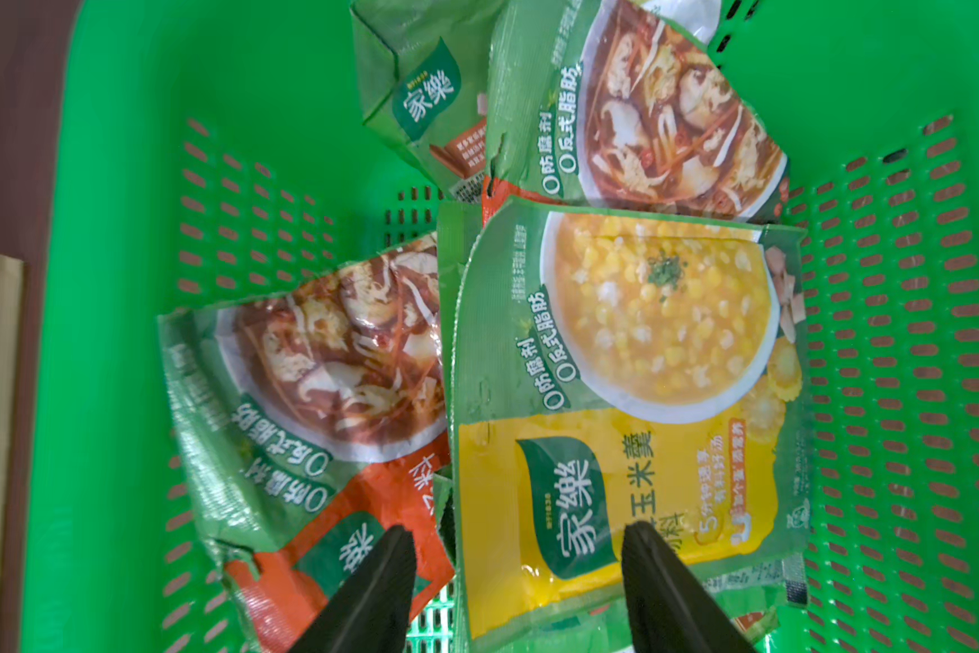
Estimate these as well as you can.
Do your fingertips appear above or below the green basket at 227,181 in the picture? Below
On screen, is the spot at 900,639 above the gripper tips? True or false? False
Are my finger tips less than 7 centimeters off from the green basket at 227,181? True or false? False
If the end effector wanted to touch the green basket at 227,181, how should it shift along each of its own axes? Left: 9.1 centimeters, up: 7.5 centimeters and forward: 5.8 centimeters
